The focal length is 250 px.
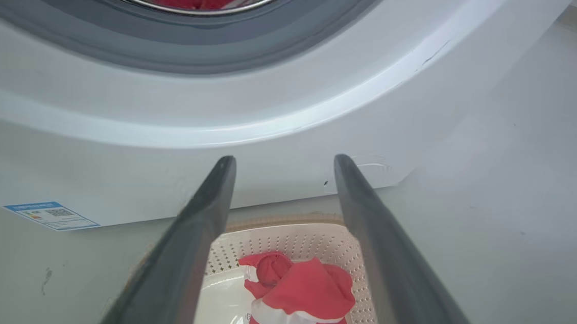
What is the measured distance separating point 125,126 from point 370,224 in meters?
0.26

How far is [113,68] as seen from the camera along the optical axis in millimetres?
194

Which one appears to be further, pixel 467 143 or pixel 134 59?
pixel 467 143

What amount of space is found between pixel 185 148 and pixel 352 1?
0.21 meters

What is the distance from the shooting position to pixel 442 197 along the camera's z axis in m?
0.51

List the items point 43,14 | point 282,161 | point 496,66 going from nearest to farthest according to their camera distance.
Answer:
point 43,14
point 496,66
point 282,161

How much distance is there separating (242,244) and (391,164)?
0.806ft

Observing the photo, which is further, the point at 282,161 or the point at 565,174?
the point at 565,174

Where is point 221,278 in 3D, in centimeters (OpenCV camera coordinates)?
(-10.7, 18.6, 40.8)

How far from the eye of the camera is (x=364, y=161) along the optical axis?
1.170 ft

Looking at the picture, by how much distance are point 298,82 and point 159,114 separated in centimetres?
14.0

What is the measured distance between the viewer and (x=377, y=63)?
0.23 meters

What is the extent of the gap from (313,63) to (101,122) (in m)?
0.21

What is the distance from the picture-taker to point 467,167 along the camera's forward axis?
550 mm

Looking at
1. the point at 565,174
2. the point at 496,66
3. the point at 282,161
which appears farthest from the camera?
the point at 565,174

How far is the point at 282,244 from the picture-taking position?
0.36 meters

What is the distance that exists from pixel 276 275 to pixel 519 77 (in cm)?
93.5

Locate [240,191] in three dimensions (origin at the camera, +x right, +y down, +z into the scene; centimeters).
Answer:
(-7.1, 4.5, 37.9)

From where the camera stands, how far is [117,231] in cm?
44.2

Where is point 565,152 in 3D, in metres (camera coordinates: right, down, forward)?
(0.690, -0.022, 0.585)

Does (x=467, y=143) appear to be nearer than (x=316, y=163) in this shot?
No

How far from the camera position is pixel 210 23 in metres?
0.24

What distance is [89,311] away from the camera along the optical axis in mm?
381
